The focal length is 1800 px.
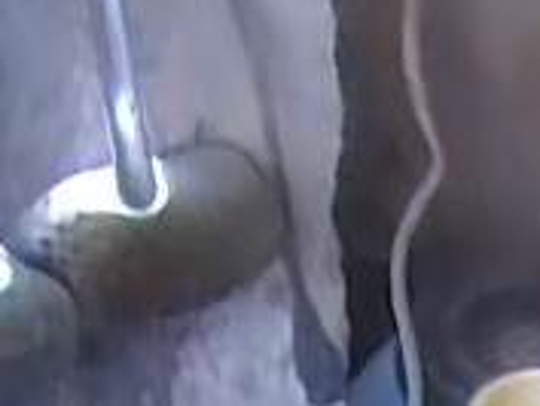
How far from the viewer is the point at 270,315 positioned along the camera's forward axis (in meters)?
1.011

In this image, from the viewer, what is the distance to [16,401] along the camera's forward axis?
954mm

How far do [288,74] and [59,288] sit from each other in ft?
0.612

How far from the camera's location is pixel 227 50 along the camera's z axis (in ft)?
3.088

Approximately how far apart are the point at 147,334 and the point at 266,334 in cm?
7.6

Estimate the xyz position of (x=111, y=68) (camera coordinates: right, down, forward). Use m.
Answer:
(-0.078, -0.066, 0.888)

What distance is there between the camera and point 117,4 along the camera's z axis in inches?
34.05

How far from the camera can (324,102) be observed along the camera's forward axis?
1021mm

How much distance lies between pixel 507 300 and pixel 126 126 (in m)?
0.746

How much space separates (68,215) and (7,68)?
0.255 ft

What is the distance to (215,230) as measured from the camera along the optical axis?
2.976ft

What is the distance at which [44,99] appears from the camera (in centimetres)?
88.7

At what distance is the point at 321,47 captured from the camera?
1.007m

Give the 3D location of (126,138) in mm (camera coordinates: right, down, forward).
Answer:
(-68, -30, 851)

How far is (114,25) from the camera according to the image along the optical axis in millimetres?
871

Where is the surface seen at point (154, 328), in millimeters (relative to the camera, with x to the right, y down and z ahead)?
(-63, 68, 979)
